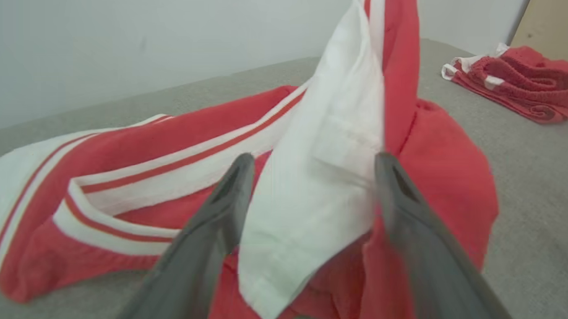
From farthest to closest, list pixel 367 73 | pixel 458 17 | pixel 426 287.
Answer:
pixel 458 17 → pixel 367 73 → pixel 426 287

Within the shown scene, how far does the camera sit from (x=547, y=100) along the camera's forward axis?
289 mm

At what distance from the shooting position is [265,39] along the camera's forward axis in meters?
0.551

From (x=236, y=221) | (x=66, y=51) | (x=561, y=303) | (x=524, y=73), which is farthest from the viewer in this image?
(x=66, y=51)

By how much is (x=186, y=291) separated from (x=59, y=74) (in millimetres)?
469

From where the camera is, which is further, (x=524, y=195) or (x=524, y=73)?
(x=524, y=73)

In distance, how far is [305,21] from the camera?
22.74 inches

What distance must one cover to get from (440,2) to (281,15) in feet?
1.728

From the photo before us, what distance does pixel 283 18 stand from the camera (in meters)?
0.549

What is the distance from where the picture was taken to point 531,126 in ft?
1.010

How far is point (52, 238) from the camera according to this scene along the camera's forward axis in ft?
0.453

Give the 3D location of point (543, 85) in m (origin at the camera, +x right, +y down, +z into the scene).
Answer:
(0.290, -0.083, 0.299)

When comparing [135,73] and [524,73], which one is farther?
[135,73]

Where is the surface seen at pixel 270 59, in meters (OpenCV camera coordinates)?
(-0.026, -0.194, 0.578)

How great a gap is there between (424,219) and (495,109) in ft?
1.114

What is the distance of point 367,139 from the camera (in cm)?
12.1

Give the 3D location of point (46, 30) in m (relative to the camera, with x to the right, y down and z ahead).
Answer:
(-0.296, -0.162, 0.381)

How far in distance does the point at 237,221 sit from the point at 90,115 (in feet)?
0.813

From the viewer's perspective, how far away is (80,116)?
0.890 ft

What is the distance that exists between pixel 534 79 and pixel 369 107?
0.321m

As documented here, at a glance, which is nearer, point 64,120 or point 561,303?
point 561,303

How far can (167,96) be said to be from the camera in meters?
0.308

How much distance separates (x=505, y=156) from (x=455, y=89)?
0.433 feet
